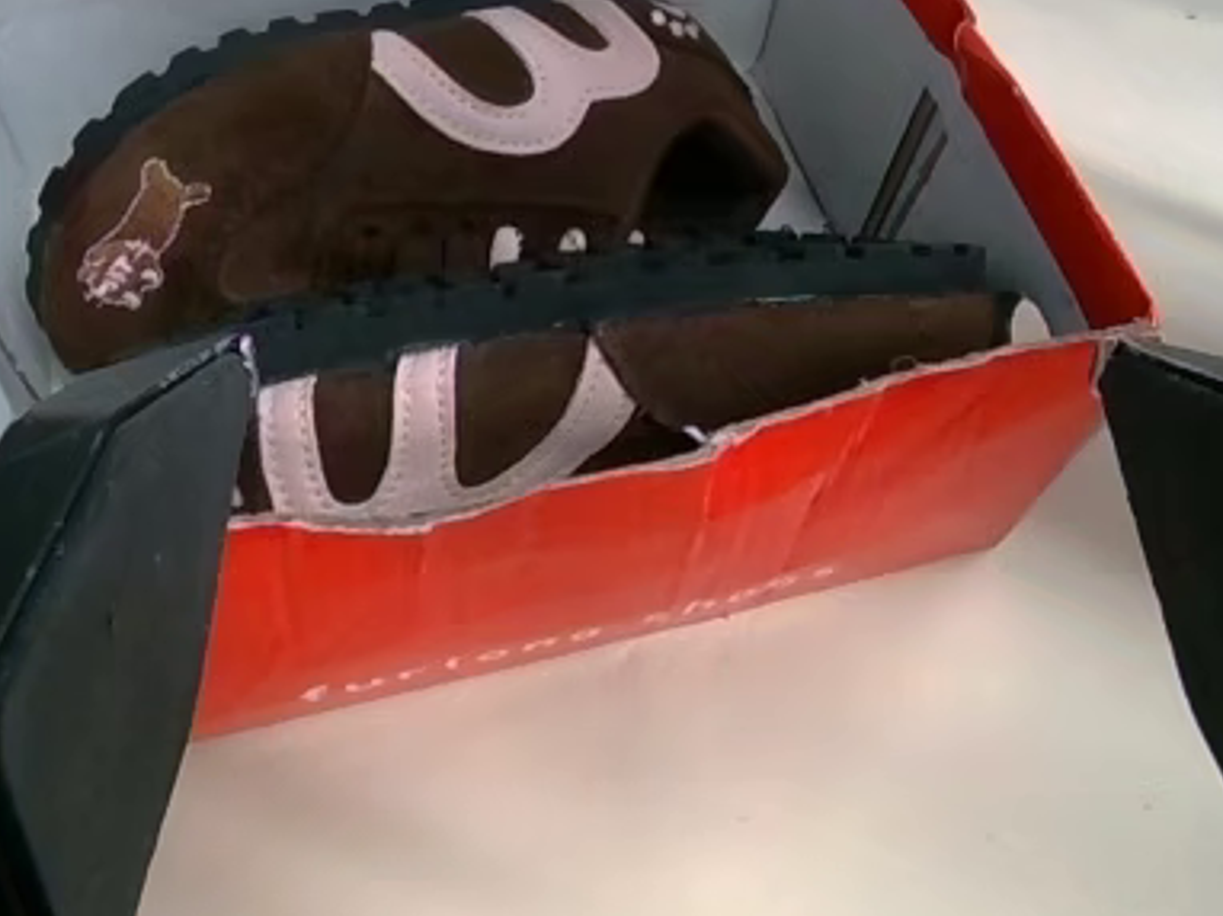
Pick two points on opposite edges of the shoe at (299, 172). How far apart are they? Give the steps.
Real size ≈ 14.7 cm
Opposite edges: (35, 228), (740, 80)
Size in pixels = √((740 - 35)² + (228 - 80)²) = 720 px
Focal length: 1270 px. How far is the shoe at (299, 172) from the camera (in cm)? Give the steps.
Depth = focal length · real size / size in pixels = 1270 · 14.7 / 720 = 25.9 cm
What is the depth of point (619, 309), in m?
0.21
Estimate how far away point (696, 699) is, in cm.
24.3
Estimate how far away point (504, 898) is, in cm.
22.0
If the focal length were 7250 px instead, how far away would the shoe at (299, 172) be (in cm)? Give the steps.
Depth = focal length · real size / size in pixels = 7250 · 14.7 / 720 = 148.0 cm
